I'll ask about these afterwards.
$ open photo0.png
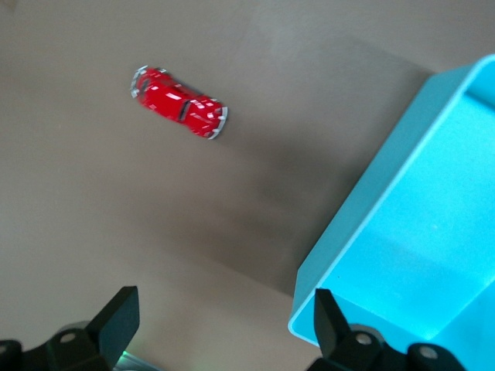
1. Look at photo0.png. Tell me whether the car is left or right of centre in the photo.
Left.
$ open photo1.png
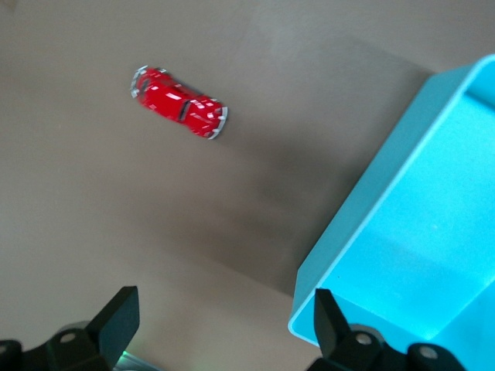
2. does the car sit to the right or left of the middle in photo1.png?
Left.
